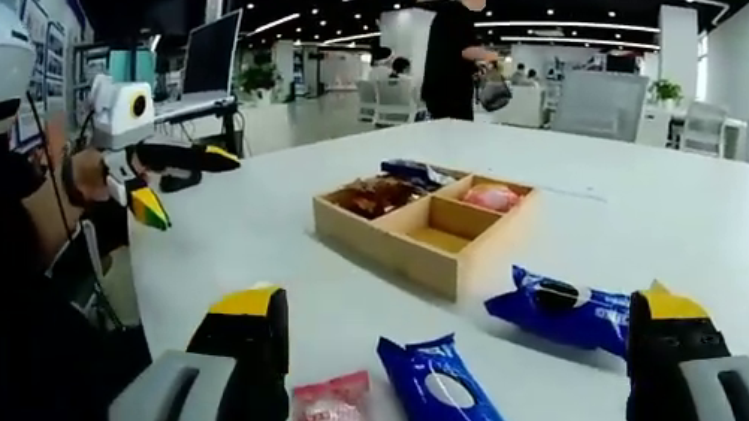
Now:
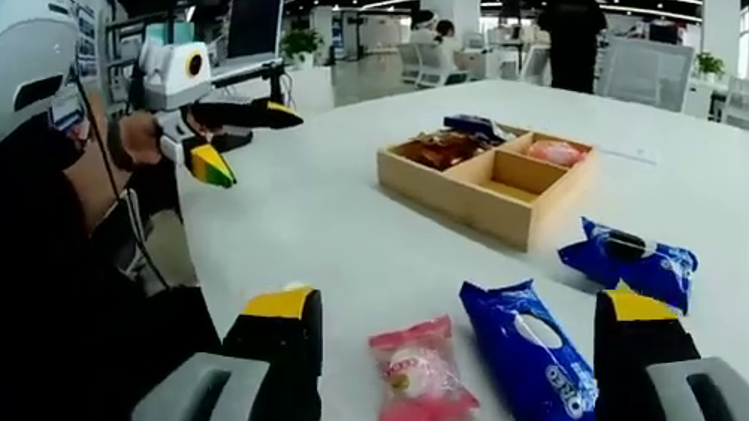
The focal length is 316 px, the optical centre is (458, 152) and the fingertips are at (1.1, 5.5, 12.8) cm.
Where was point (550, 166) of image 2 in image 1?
[485, 212]
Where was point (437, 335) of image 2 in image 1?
[354, 389]
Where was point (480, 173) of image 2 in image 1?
[415, 220]
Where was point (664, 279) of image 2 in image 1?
[600, 328]
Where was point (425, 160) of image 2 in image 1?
[357, 208]
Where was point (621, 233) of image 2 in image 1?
[552, 282]
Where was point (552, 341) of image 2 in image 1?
[464, 400]
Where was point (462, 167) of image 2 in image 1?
[396, 215]
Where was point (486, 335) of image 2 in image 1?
[402, 391]
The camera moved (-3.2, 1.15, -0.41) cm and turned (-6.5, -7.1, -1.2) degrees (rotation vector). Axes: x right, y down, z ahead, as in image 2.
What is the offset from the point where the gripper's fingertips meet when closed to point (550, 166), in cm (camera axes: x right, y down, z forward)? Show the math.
Match in image 1: (485, 212)
Lens distortion: too large to triangulate
Estimated depth ≈ 33.7 cm
Right of the camera ≈ 10.1 cm
Down from the camera ≈ 1.6 cm
Offset = (right, down, depth) − fingertips = (10.1, 1.6, 33.7) − (1.1, 5.5, 12.8) = (9.0, -3.9, 20.9) cm
Would the fingertips close on that exact spot? no
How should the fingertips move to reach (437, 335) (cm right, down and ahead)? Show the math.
Match in image 1: (354, 389)
Lens distortion: too large to triangulate
Estimated depth ≈ 16.0 cm
Right of the camera ≈ -1.3 cm
Down from the camera ≈ 10.6 cm
Offset = (right, down, depth) − fingertips = (-1.3, 10.6, 16.0) − (1.1, 5.5, 12.8) = (-2.4, 5.1, 3.2) cm
Would the fingertips close on that exact spot? no
